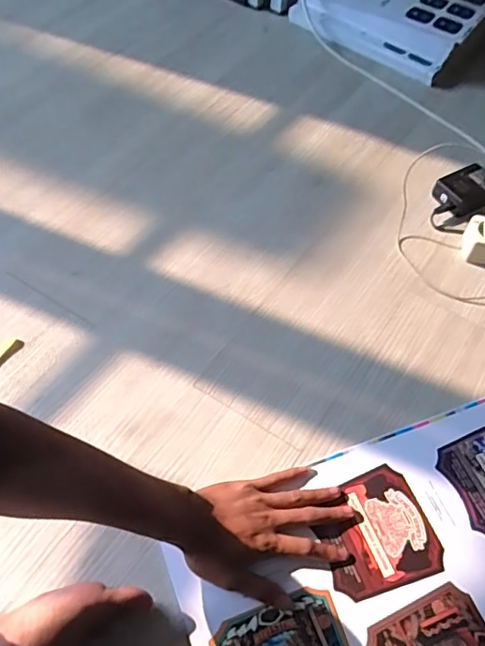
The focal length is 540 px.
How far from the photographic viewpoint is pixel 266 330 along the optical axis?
0.719m

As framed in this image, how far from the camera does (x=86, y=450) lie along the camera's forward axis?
433 mm

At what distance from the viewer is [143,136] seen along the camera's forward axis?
37.67 inches

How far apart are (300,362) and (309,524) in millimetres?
217

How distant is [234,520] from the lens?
20.49 inches

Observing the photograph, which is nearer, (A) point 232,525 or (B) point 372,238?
(A) point 232,525

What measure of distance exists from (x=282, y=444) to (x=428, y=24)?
2.907ft

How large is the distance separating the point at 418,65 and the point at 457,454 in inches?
31.39

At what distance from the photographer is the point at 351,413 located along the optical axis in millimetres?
640

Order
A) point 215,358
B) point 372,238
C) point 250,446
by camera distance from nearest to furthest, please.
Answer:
point 250,446 → point 215,358 → point 372,238

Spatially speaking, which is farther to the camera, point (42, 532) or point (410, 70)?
point (410, 70)

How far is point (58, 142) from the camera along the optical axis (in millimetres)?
939

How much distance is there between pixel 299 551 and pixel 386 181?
0.621 metres

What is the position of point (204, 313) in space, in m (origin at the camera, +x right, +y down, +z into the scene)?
(-0.051, -0.010, 0.737)

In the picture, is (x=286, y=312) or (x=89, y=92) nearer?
(x=286, y=312)

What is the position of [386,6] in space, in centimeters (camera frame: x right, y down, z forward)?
(27.8, -59.7, 109.0)

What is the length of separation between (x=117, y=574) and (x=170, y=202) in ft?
1.815

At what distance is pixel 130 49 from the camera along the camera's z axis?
3.725ft

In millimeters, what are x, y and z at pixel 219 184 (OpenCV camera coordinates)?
(-36, -218, 895)

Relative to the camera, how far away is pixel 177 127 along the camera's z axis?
0.978m

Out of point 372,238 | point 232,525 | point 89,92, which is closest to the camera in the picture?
point 232,525

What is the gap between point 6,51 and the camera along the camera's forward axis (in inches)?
44.46

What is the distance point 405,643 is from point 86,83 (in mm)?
1009
